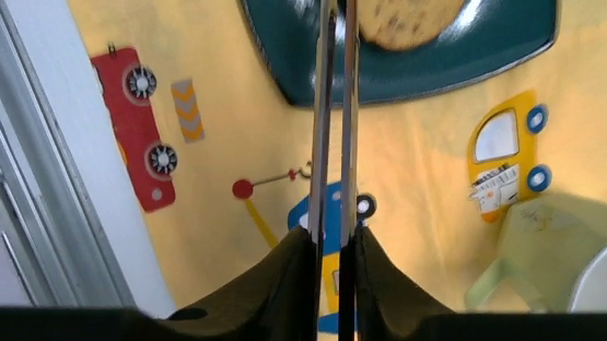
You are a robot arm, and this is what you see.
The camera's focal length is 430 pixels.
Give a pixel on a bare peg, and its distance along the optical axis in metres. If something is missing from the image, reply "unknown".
unknown
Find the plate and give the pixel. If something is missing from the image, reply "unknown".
x=514, y=19
